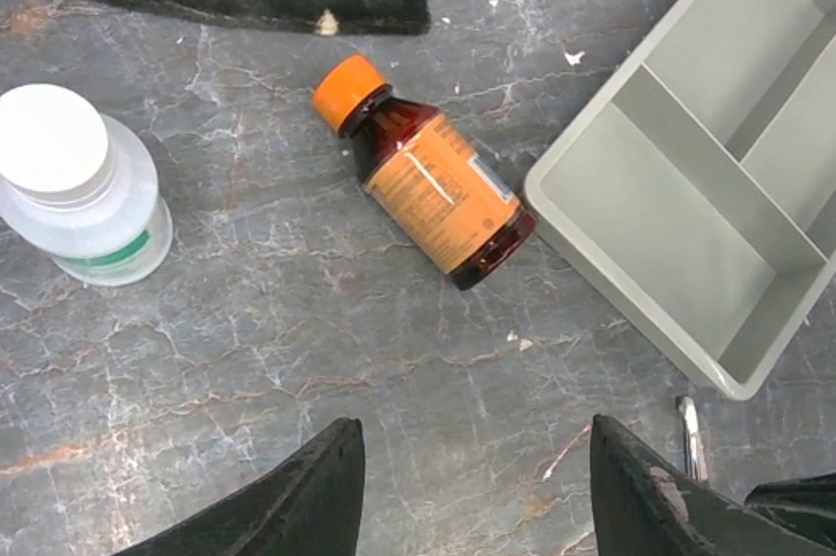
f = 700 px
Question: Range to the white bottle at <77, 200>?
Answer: Approximately 189 millimetres

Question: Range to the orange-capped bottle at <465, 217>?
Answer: Approximately 270 millimetres

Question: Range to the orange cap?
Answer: Approximately 267 millimetres

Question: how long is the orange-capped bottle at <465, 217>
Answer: Approximately 98 millimetres

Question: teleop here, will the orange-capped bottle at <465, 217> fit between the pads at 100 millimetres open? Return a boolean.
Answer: True

